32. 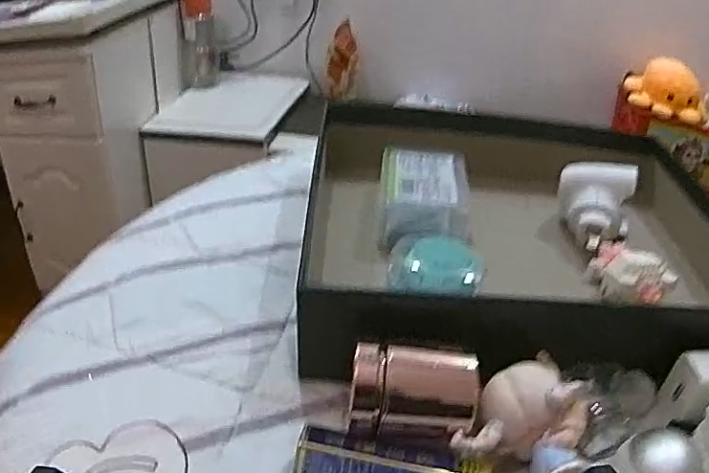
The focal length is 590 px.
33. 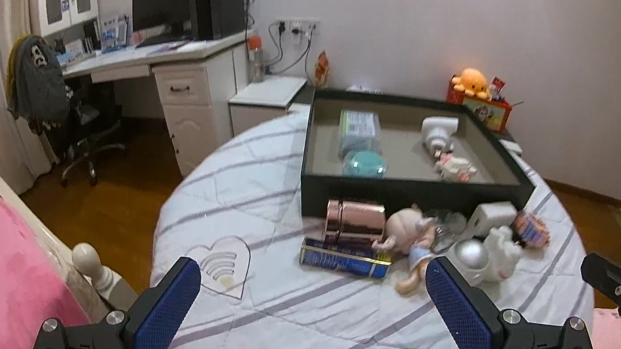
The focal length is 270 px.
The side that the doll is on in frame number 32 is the right.
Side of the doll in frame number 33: right.
